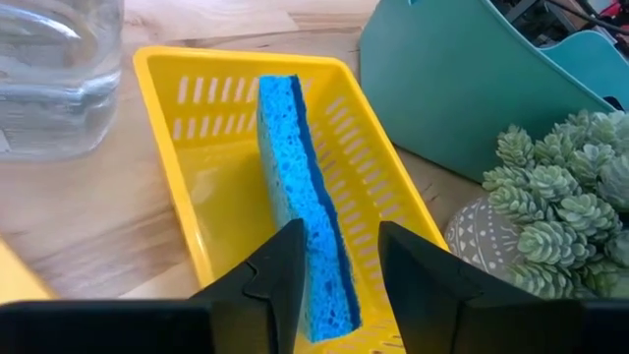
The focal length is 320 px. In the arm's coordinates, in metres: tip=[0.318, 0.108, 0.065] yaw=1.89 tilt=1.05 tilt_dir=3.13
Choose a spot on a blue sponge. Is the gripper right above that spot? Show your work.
Blue sponge: pixel (300, 197)
Going straight down, the gripper lands at: (340, 239)
Gap right in the picture ≈ -0.016 m
Gap up in the picture ≈ 0.014 m
Picture right, in the arm's axes = (cos(yaw), sin(yaw)) = (cos(1.89), sin(1.89)) = (-0.314, 0.949)
Picture up, in the arm's axes = (-sin(yaw), cos(yaw)) = (-0.949, -0.314)
Move = gap right × picture right + gap up × picture up = -0.016 × (-0.314, 0.949) + 0.014 × (-0.949, -0.314) = (-0.008, -0.020) m
Target = tip + move = (0.318, 0.108) + (-0.008, -0.020) = (0.310, 0.088) m
Distance to move = √((-0.008)² + (-0.020)²) = 0.022 m
Lined up (within 0.02 m)? 0.022 ≥ 0.02, so no
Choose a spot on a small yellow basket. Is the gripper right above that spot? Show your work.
Small yellow basket: pixel (198, 82)
Going straight down, the gripper lands at: (340, 239)
Gap right in the picture ≈ -0.060 m
Gap up in the picture ≈ 0.071 m
Picture right, in the arm's axes = (cos(yaw), sin(yaw)) = (cos(1.89), sin(1.89)) = (-0.314, 0.949)
Picture up, in the arm's axes = (-sin(yaw), cos(yaw)) = (-0.949, -0.314)
Move = gap right × picture right + gap up × picture up = -0.060 × (-0.314, 0.949) + 0.071 × (-0.949, -0.314) = (-0.049, -0.079) m
Target = tip + move = (0.318, 0.108) + (-0.049, -0.079) = (0.269, 0.029) m
Distance to move = √((-0.049)² + (-0.079)²) = 0.093 m
Lined up (within 0.02 m)? 0.093 ≥ 0.02, so no
